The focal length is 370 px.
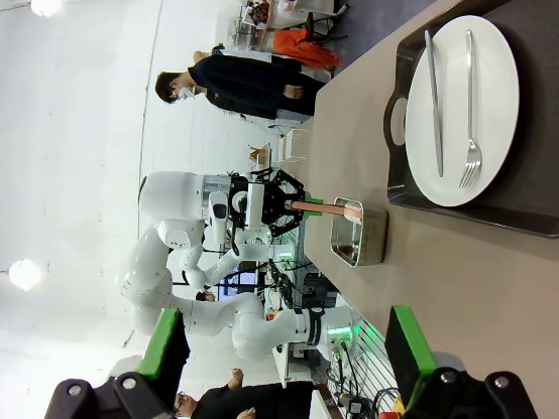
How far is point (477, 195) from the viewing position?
38.1 cm

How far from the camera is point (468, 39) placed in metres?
0.399

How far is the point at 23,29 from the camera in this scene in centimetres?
362.6

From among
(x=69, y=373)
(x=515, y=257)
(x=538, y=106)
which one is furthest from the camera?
(x=69, y=373)

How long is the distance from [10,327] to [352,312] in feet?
14.865

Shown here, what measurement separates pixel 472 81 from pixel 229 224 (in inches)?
17.93

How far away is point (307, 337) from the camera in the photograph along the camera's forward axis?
3.741 feet

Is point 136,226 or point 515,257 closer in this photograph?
point 515,257

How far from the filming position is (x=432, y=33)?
1.578 ft

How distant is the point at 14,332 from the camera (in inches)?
138.65

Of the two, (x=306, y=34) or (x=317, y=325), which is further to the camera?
(x=306, y=34)

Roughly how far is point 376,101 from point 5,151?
15.893 ft

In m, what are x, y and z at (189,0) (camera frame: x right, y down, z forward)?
(-1.183, -2.703, 4.101)

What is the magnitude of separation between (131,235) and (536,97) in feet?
14.776

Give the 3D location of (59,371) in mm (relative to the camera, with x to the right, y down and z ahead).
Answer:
(-2446, 1750, 3235)

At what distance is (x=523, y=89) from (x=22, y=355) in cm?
472.8

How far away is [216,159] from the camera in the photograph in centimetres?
437.7

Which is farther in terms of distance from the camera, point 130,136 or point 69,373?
point 130,136

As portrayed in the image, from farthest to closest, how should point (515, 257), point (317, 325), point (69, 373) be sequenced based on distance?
point (69, 373) > point (317, 325) > point (515, 257)

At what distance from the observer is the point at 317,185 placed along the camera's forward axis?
47.37 inches

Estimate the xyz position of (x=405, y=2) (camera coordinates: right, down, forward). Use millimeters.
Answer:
(919, -1556, 2315)

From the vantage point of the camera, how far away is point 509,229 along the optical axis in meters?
0.325

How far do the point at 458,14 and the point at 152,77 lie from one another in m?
4.329
